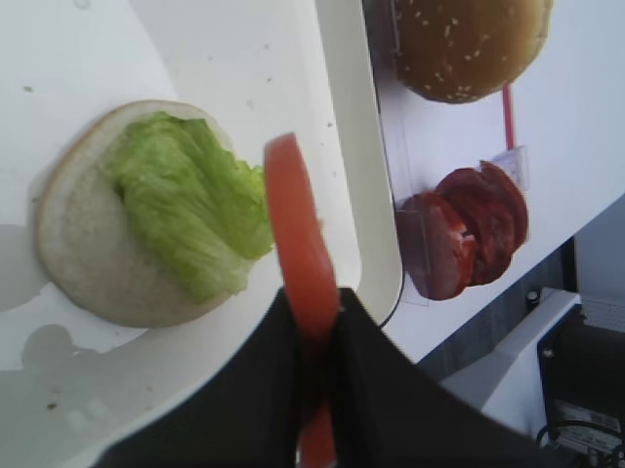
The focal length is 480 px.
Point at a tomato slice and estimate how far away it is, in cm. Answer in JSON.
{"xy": [307, 267], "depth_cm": 9.8}
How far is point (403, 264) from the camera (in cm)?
28.0
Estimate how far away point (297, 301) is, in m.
0.099
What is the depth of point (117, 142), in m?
0.173
